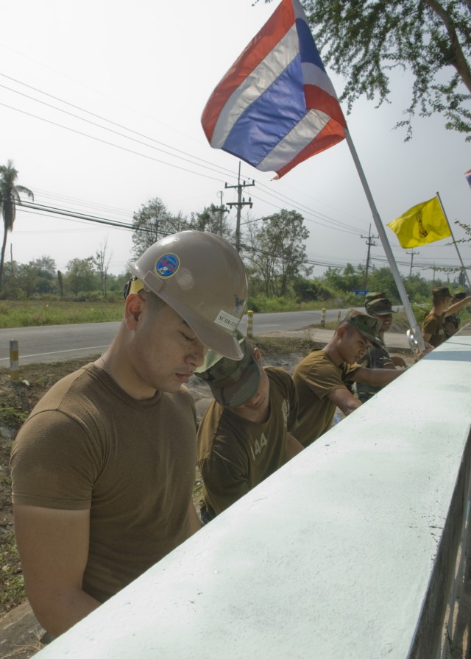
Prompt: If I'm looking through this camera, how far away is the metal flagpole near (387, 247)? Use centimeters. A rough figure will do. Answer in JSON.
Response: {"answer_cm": 319}

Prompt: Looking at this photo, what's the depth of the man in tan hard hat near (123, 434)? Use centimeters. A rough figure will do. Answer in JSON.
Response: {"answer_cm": 118}

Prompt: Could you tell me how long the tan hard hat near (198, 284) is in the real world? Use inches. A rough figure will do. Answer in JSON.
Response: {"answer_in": 11}

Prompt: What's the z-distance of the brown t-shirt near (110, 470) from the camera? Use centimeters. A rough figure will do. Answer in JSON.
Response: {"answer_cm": 114}

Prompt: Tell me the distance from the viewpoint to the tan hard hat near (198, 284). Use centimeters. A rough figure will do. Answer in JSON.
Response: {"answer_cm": 123}

